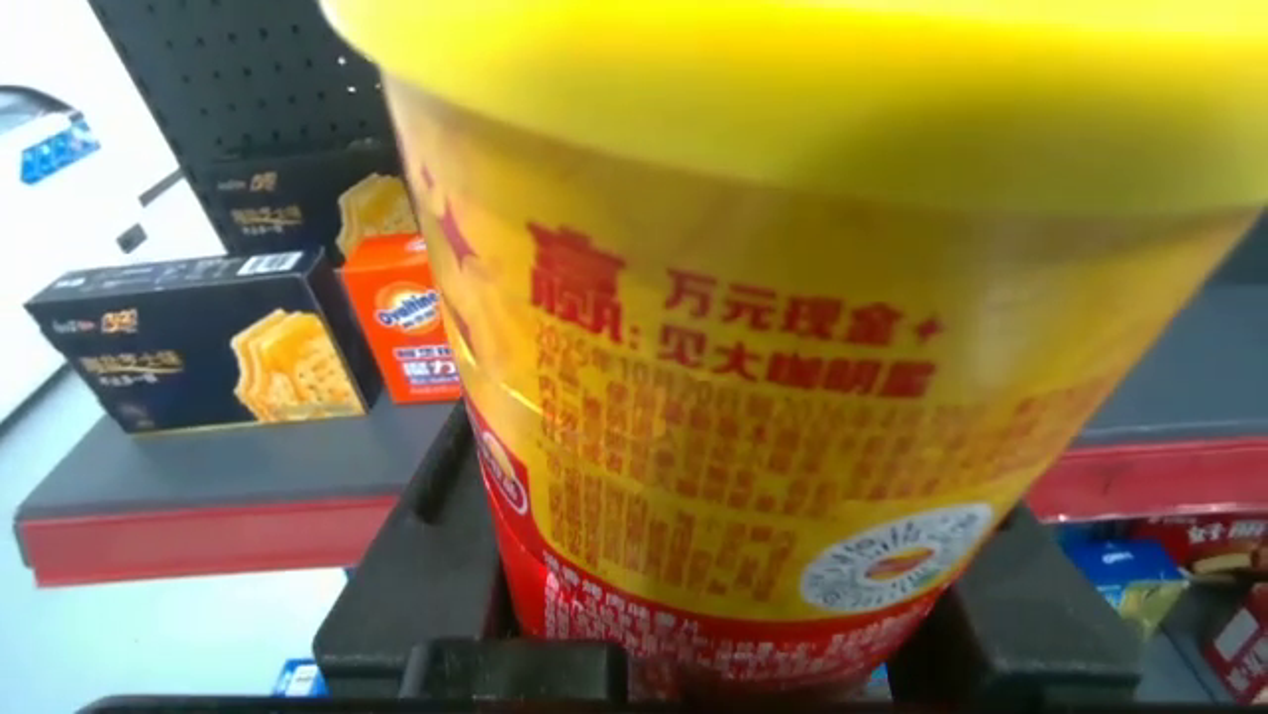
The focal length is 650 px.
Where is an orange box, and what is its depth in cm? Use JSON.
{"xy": [389, 284], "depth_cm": 35.6}
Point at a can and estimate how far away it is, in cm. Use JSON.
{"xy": [829, 229], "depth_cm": 3.7}
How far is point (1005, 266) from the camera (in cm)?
3.9
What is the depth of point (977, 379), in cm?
4.5
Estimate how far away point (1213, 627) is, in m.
0.651
